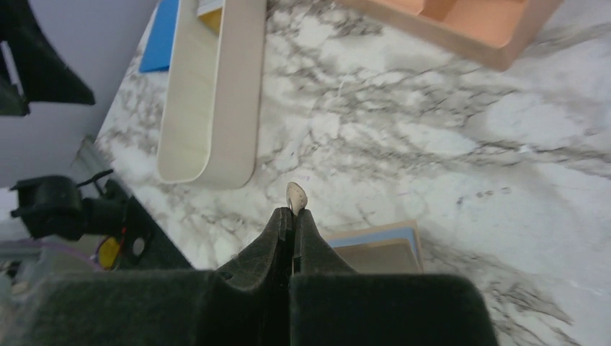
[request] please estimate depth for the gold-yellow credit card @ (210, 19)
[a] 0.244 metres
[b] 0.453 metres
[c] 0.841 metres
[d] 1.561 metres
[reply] b
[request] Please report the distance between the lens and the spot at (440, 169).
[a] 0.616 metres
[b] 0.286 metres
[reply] b
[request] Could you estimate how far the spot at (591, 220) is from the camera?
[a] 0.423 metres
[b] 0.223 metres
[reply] b
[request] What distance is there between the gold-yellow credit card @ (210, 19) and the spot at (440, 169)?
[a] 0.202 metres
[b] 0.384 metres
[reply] b
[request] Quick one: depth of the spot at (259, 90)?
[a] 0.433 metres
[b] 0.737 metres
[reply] a
